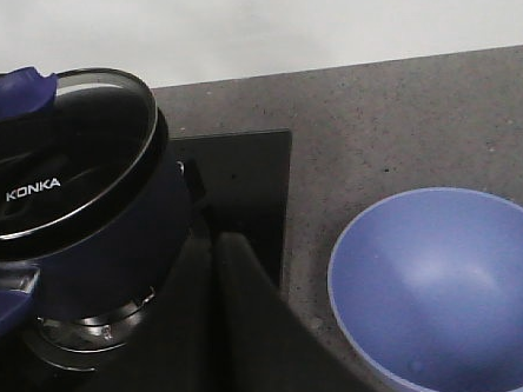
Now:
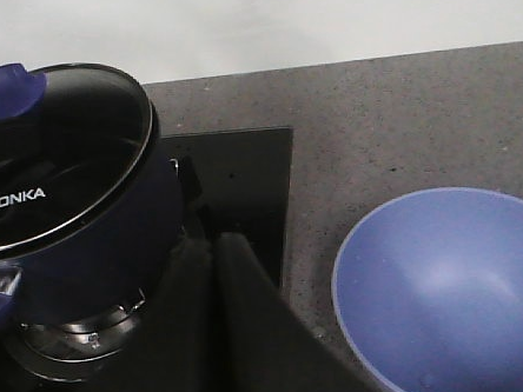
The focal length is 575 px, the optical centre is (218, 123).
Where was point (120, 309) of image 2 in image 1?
[131, 302]
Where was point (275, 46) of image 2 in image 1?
[274, 52]
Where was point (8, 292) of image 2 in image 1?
[27, 290]
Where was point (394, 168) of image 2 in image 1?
[387, 169]
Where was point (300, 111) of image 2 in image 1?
[299, 114]
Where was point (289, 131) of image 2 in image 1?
[288, 133]
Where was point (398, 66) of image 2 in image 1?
[392, 71]
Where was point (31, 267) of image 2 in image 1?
[48, 267]
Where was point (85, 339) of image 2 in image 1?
[98, 331]
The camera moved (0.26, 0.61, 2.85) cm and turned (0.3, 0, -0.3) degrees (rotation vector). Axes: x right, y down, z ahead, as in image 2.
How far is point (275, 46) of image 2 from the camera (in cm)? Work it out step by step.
In image 1: (274, 52)
Lens distortion: small
Corrected for the turn = (274, 52) rotated by (-0.3, 0, 0.3) degrees = (274, 55)
Parallax in y = 55 - 46 = 9 px, too small to triangulate
Estimated depth ~ 63.9 cm
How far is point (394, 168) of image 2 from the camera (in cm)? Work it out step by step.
In image 1: (387, 169)
Lens distortion: small
Corrected for the turn = (387, 169) rotated by (-0.3, 0, 0.3) degrees = (387, 173)
Parallax in x = 387 - 394 = -7 px, too small to triangulate
Estimated depth ~ 50.1 cm
